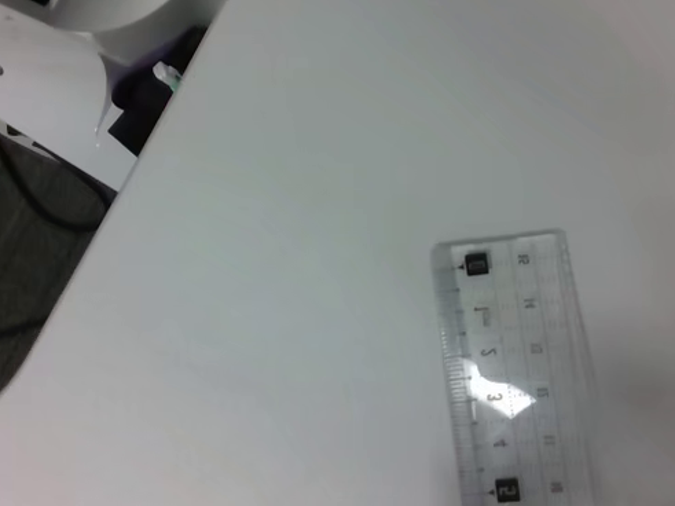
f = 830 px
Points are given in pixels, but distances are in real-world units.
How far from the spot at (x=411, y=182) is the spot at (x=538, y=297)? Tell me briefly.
Roughly 3.9 centimeters in a straight line.
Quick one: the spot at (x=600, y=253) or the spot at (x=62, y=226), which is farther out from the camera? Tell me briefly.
That's the spot at (x=62, y=226).
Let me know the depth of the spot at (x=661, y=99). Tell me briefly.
About 18.4 centimeters.
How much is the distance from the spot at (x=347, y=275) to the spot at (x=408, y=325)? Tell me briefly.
About 1.9 centimeters.
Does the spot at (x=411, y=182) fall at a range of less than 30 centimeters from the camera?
Yes.
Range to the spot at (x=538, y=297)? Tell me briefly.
It's 18.9 centimeters away.
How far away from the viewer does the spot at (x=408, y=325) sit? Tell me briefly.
Estimated at 19.5 centimeters.
